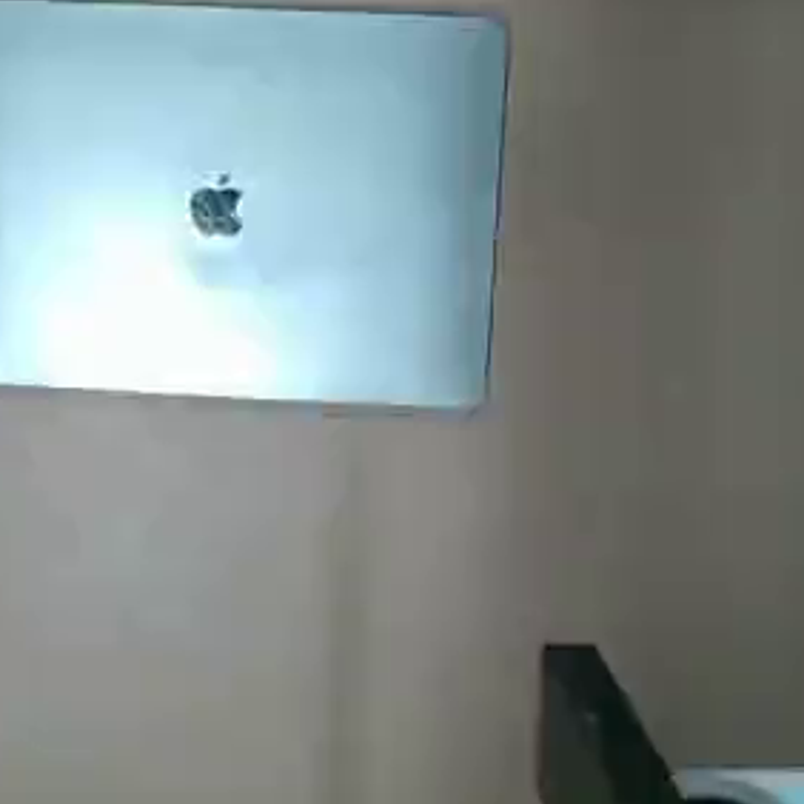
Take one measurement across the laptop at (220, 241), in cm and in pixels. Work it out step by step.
Actual size ≈ 21.3 cm
Endpoints: (214, 394), (230, 6)
Size in pixels = √((230 - 214)² + (394 - 6)²) = 388 px
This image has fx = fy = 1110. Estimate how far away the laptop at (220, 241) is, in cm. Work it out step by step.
Distance = focal length × actual size / size in pixels = 1110 × 21.3 / 388 = 60.9 cm
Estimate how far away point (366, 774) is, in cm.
64.2
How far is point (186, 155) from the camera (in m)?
0.609
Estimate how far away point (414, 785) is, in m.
0.641
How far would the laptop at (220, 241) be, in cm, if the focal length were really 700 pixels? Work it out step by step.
Distance = focal length × actual size / size in pixels = 700 × 21.3 / 388 = 38.4 cm
